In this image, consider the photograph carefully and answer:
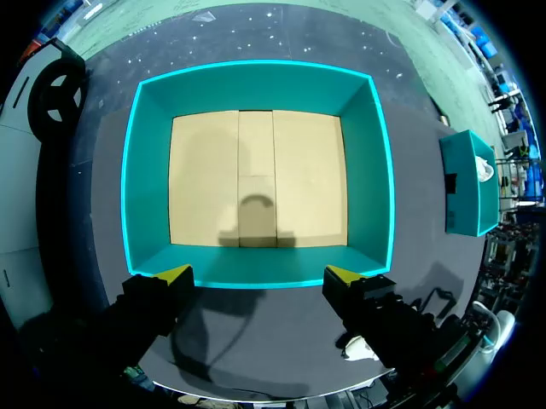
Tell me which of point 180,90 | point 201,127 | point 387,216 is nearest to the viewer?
point 387,216

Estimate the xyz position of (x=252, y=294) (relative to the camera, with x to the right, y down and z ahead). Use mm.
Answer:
(-30, 184, 334)

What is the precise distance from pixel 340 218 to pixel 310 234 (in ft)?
0.231

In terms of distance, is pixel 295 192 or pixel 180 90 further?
pixel 295 192

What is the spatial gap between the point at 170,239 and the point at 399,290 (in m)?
0.580

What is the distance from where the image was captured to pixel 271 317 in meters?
0.337

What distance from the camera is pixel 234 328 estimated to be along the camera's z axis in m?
0.334

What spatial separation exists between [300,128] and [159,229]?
0.329 m

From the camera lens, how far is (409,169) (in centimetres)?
34.2

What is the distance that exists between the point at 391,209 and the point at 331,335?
1.156 ft

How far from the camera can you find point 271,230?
33.0 centimetres

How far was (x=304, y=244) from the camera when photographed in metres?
0.332

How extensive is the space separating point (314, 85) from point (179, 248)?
14.55 inches

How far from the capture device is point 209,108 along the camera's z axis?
0.999 feet

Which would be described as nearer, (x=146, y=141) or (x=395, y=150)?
(x=146, y=141)

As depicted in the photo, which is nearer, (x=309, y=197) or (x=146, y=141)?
(x=146, y=141)

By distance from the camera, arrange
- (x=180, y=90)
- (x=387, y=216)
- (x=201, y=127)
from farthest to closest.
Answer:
(x=201, y=127)
(x=180, y=90)
(x=387, y=216)

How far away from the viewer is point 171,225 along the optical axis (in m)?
0.323

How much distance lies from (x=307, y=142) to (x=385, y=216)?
0.653 feet

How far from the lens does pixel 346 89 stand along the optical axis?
9.32 inches

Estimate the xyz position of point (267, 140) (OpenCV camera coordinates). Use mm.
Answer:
(1, -120, 326)

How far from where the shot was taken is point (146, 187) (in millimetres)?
246

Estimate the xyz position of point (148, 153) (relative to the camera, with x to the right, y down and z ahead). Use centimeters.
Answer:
(-19.7, -8.4, 24.7)
